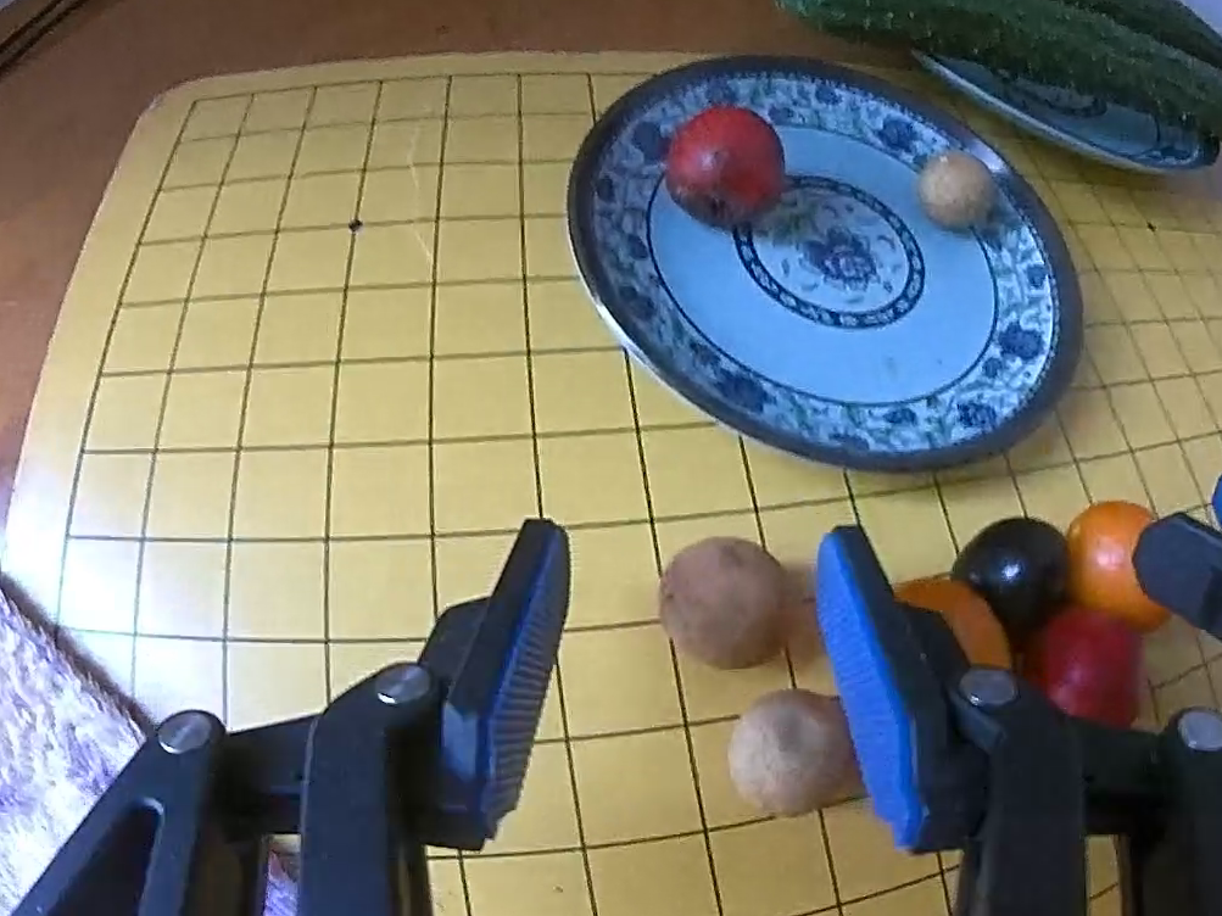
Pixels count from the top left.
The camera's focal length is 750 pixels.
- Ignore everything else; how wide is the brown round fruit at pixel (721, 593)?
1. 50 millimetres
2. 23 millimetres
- 2
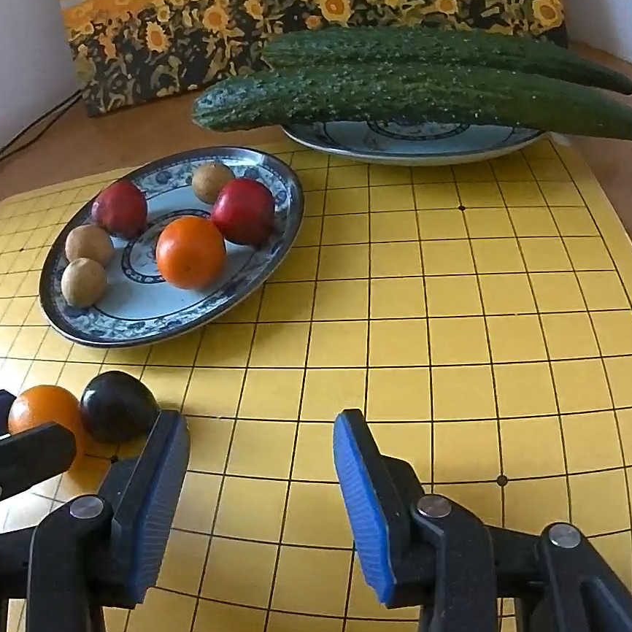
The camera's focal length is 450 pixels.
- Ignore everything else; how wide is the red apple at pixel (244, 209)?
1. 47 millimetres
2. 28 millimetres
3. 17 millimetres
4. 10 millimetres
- 2
